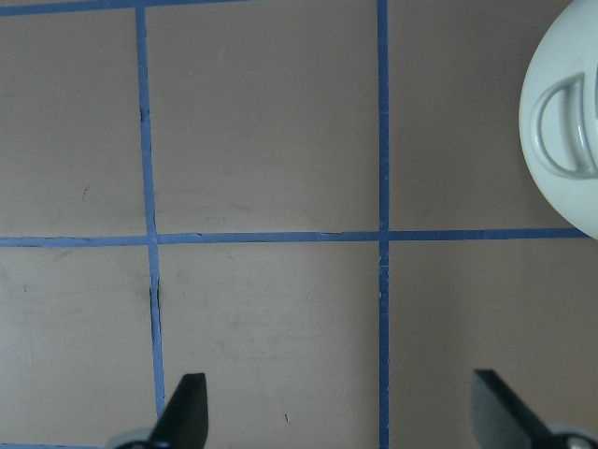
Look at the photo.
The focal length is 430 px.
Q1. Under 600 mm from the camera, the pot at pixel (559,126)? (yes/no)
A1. Yes

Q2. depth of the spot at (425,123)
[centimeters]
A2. Maybe 41.9 cm.

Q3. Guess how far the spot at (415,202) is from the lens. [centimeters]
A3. Depth: 42.6 cm.

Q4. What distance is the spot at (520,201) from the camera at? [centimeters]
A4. Close to 41.9 cm.

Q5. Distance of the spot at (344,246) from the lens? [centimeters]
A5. Approximately 43.6 cm.

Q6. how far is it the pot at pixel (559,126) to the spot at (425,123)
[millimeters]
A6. They're about 130 mm apart.

